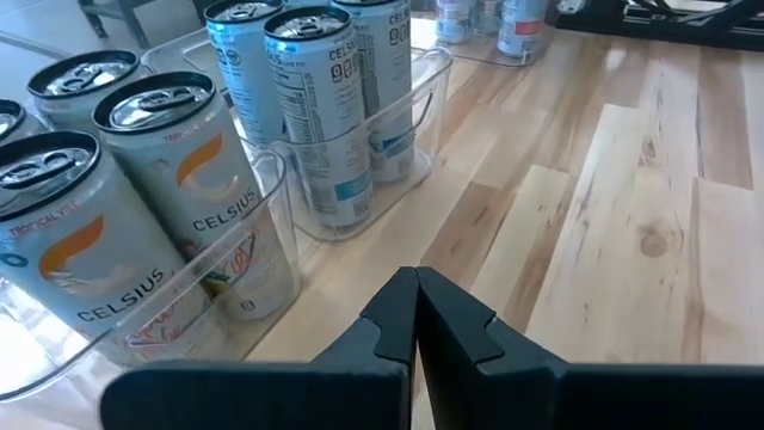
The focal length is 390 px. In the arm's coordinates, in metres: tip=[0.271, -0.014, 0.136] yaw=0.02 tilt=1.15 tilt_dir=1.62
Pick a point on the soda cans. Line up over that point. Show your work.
Soda cans: at (316, 114)
Where the gripper would land: below the picture
Gap right in the picture ≈ -0.056 m
Gap up in the picture ≈ 0.154 m
Picture right, in the arm's axes = (cos(yaw), sin(yaw)) = (cos(0.02), sin(0.02)) = (1.000, 0.020)
Picture up, in the arm's axes = (-sin(yaw), cos(yaw)) = (-0.020, 1.000)
Move = gap right * picture right + gap up * picture up = -0.056 * (1.000, 0.020) + 0.154 * (-0.020, 1.000) = (-0.059, 0.153) m
Goal = tip + move = (0.271, -0.014) + (-0.059, 0.153) = (0.212, 0.139) m
Length of the move = sqrt((-0.059)^2 + 0.153^2) = 0.164 m
Lined up before the move (within 0.02 m)? 0.164 >= 0.02, so no
